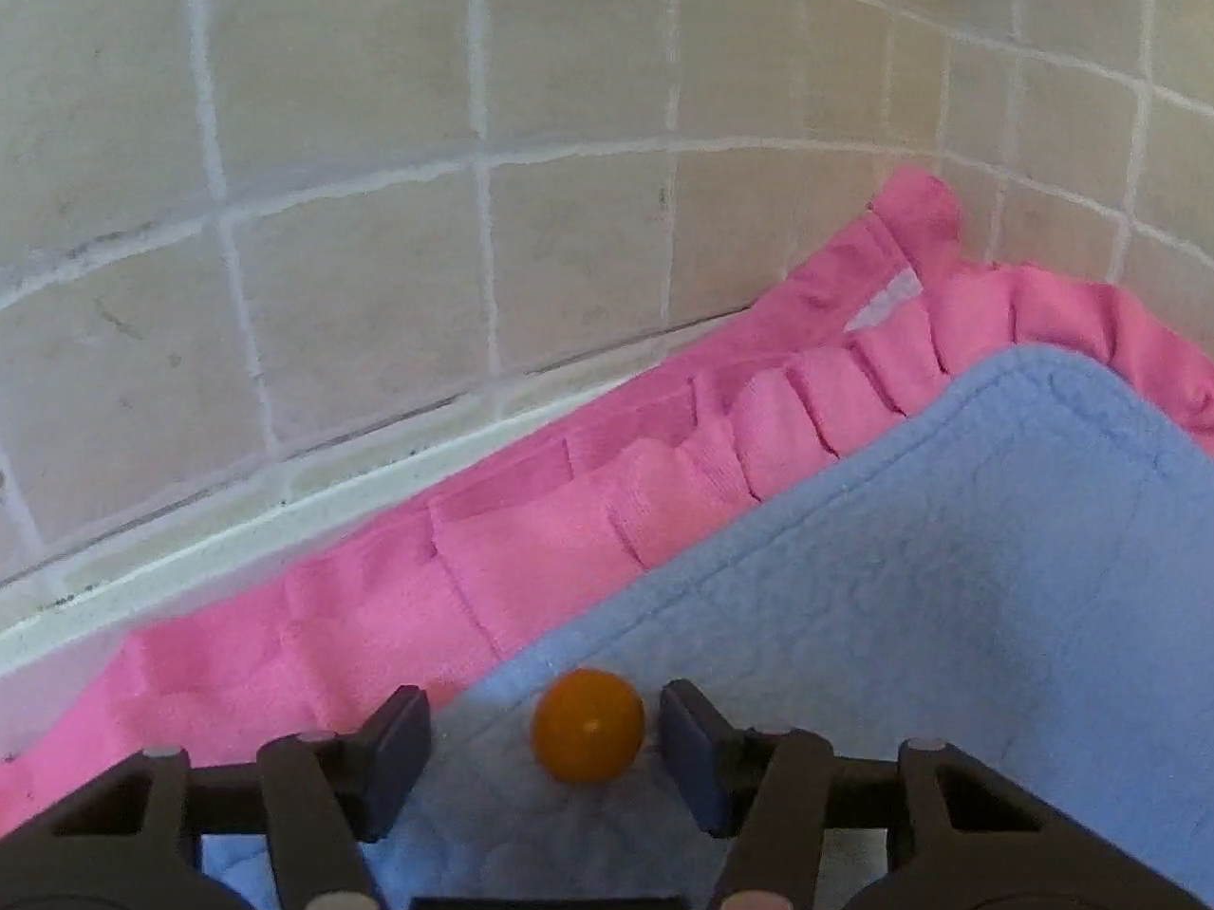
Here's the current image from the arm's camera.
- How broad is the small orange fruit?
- Roughly 24 mm
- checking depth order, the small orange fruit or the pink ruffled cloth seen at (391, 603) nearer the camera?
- The small orange fruit
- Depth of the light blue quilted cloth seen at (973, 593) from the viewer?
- Roughly 184 mm
